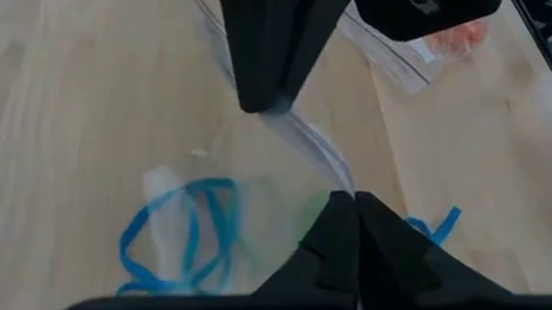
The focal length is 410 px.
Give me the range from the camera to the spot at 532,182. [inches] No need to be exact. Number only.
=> 13
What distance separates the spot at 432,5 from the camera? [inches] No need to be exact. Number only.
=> 7
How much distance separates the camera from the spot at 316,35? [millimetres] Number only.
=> 128
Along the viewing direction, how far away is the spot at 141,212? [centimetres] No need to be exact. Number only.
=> 24
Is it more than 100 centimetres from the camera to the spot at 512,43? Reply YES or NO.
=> NO
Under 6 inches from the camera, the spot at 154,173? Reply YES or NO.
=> NO
